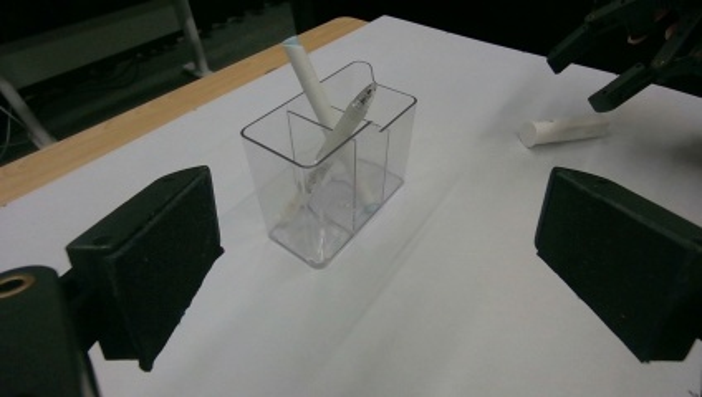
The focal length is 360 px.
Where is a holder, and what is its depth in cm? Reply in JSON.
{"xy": [331, 166], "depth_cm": 21.5}
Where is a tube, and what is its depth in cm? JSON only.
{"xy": [565, 129], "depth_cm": 36.5}
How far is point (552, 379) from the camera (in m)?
0.212
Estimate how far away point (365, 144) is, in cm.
23.6
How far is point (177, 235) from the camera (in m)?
0.077
